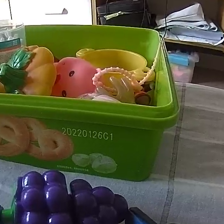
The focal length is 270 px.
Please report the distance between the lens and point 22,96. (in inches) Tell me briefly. The range from the camera to point 22,96 is 6.6 in.
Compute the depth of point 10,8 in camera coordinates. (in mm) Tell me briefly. The depth of point 10,8 is 1135 mm.
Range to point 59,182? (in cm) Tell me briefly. The range from the camera to point 59,182 is 12.4 cm.
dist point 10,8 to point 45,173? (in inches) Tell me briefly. Taking depth into account, point 10,8 and point 45,173 are 47.9 in apart.
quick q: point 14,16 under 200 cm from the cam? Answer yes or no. Yes
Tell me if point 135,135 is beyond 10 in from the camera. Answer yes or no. No
